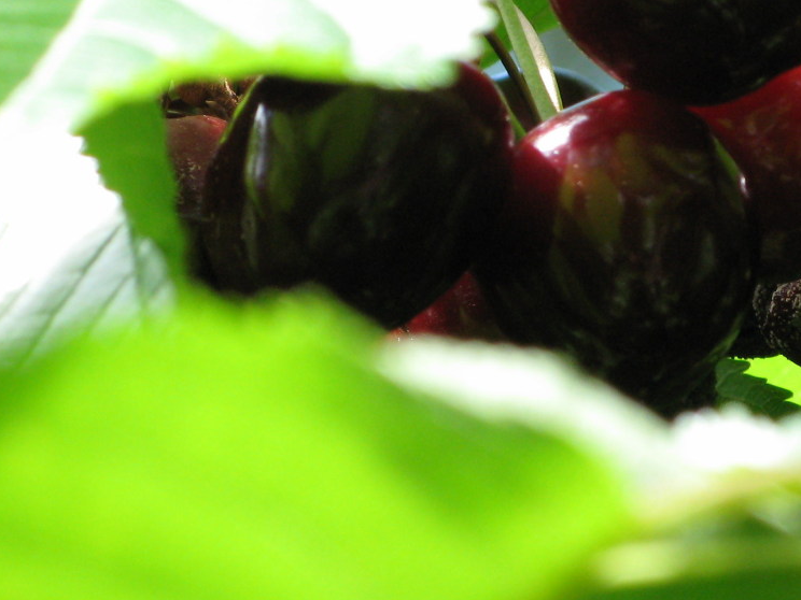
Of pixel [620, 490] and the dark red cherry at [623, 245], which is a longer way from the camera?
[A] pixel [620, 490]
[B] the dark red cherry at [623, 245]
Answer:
B
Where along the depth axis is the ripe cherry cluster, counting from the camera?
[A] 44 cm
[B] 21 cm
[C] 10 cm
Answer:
B
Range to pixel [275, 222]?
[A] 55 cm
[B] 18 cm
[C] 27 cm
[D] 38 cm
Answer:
B
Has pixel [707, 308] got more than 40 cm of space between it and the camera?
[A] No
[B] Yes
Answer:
A
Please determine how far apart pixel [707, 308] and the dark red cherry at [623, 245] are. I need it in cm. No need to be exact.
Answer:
1 cm
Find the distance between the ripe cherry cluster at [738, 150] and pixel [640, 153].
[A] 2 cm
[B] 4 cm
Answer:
A
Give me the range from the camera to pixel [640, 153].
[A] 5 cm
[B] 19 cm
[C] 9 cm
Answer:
B
